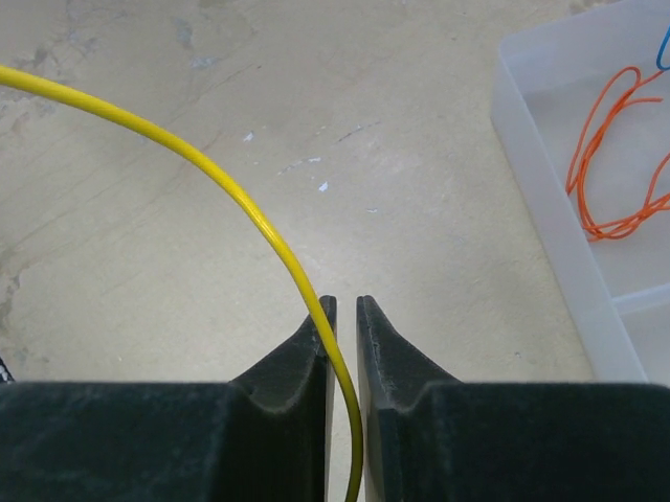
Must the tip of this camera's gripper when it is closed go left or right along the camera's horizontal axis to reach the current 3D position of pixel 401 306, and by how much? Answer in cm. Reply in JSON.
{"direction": "right", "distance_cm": 3.4}

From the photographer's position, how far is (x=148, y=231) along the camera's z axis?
31.7 cm

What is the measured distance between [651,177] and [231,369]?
0.854 feet

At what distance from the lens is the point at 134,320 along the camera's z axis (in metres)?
0.296

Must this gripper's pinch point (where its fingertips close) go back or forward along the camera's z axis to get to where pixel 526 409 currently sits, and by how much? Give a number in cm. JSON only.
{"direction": "back", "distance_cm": 11.7}

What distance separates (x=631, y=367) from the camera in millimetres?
179

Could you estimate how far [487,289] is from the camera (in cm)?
24.9

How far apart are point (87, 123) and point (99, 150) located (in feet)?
0.102

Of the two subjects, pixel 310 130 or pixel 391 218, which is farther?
pixel 310 130

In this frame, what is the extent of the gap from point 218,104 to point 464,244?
20.7 centimetres

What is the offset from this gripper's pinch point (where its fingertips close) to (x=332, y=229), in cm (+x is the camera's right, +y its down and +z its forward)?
(-0.5, -3.1, 13.4)

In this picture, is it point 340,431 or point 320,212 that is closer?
point 340,431

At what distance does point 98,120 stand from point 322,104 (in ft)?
0.604

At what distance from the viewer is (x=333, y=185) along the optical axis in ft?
0.962

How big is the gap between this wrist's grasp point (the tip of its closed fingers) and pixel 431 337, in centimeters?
11.4

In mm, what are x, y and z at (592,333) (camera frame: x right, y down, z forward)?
(123, 39, 211)

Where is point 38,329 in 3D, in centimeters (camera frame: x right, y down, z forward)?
(-20.1, 5.4, 31.2)

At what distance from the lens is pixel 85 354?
0.976 ft

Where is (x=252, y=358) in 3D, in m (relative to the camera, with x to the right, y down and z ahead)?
(-0.048, 0.063, 0.268)

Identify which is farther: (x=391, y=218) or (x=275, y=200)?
(x=275, y=200)

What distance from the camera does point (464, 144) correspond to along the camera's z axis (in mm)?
280

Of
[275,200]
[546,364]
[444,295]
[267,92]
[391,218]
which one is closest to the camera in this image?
[546,364]

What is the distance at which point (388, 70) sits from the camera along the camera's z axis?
1.025 ft

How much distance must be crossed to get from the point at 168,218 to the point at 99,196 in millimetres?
64

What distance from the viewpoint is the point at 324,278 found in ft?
0.899

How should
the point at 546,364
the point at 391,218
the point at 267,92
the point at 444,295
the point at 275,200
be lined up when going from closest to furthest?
the point at 546,364
the point at 444,295
the point at 391,218
the point at 275,200
the point at 267,92

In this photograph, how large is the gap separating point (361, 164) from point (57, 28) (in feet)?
1.065
